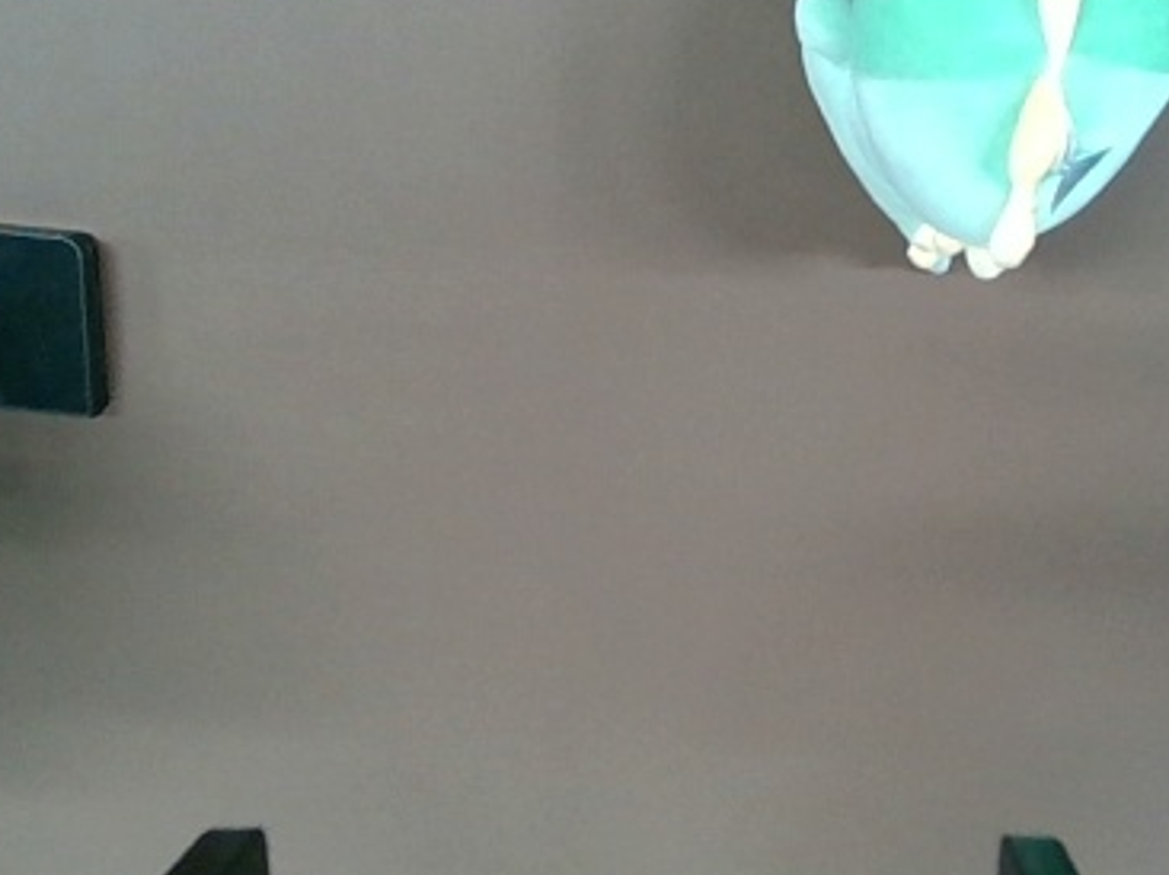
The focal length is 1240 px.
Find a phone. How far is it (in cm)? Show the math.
Position in the image: (20, 317)
Edges: (17, 228), (17, 410)
Apparent span = 410 − 228 = 182 px
Physical span ≈ 8.4 cm
Distance = focal length × physical span / apparent span = 1240 × 8.4 / 182 = 57.2 cm
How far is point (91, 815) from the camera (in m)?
0.640
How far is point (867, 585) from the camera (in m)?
0.594
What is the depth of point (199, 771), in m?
0.631
